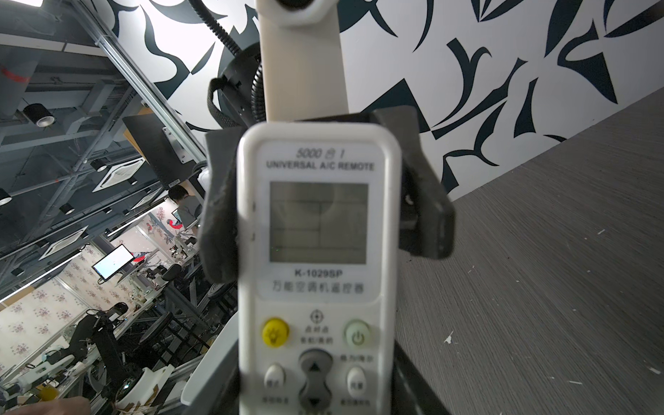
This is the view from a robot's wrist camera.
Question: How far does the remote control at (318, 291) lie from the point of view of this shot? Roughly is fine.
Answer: 7 centimetres

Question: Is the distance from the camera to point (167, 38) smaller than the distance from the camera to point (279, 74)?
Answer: no

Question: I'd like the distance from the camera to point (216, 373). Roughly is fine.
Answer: 7 centimetres

